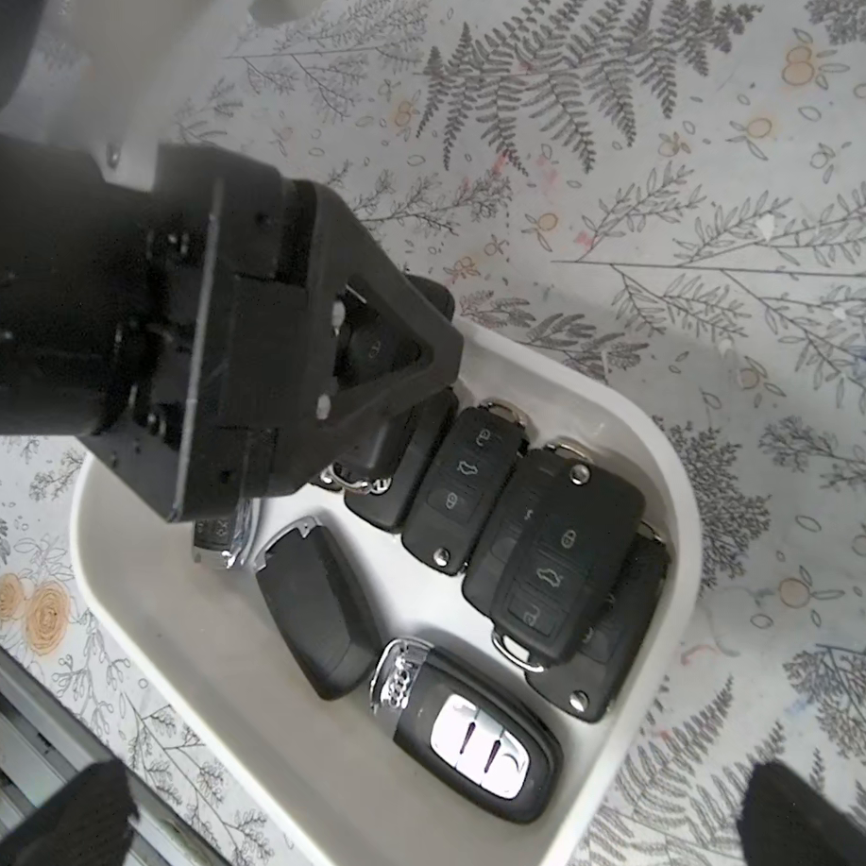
Query: Is the plain black fob @ 321,615's width under 8 centimetres?
Result: Yes
Query: So how far away from us is the silver-faced fob @ 466,739 in this picture in cm? Round it.
Result: Estimated at 24 centimetres.
Query: Before I go further, how long is the plain black fob @ 321,615 in cm? Round it.
Result: Roughly 7 centimetres.
